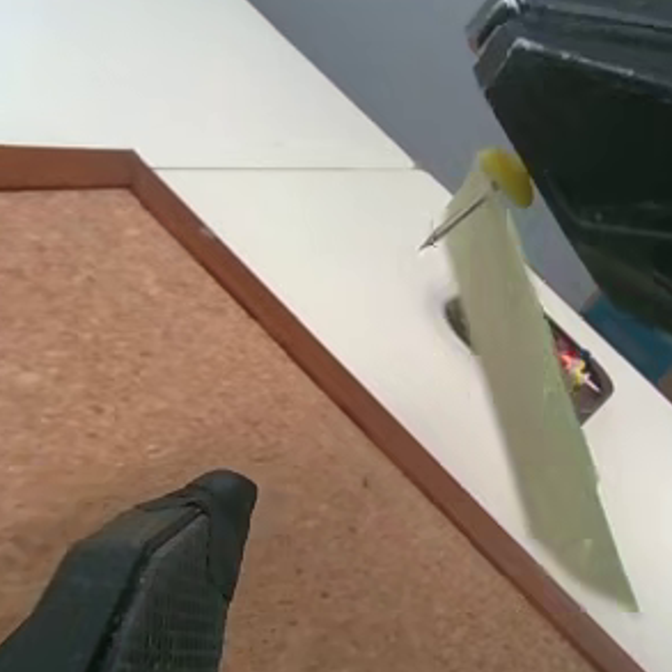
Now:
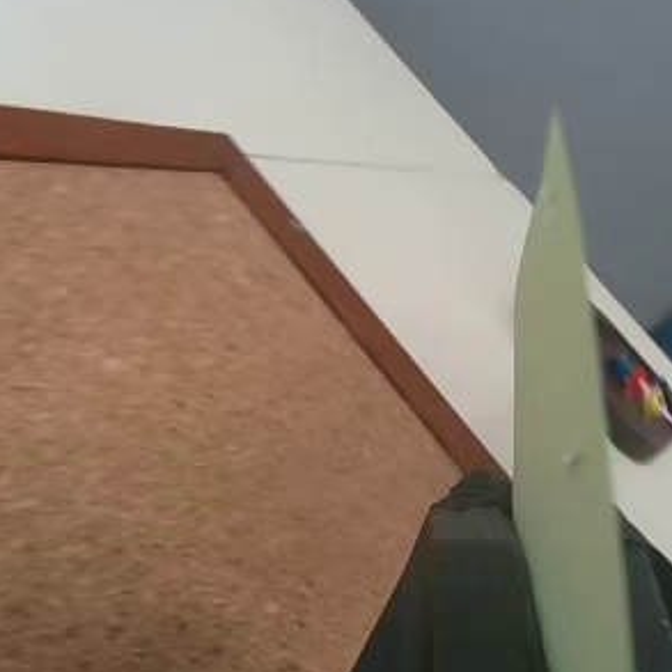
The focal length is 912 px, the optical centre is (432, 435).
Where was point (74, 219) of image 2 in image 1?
out of view
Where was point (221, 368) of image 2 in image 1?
[137, 373]
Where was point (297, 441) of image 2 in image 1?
[216, 436]
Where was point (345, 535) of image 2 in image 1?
[267, 519]
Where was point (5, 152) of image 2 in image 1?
out of view
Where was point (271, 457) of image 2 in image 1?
[191, 452]
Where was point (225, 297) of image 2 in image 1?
[138, 306]
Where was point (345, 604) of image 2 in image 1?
[269, 581]
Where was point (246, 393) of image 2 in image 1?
[163, 395]
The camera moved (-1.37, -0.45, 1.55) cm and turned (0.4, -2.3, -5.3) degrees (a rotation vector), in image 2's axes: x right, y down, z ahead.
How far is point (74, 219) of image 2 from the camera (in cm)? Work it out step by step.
In image 1: out of view, so can't triangulate
Depth ≈ 22.7 cm
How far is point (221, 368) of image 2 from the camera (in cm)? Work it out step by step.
In image 1: (137, 373)
Lens distortion: small
Without the rotation = (137, 373) rotated by (-0.4, 2.3, 5.3) degrees = (184, 355)
Disparity in x = 184 − 221 = -37 px
Pixels from centre = 184 − 432 = -248 px
Depth = (focal length × move right − pixels from centre × move ahead) / disparity = (912 × (-1.37) − (-248) × 1.55) / (-37) = (-1249.44 − (-384.4)) / (-37) = -865.04 / (-37) = 23.4 cm
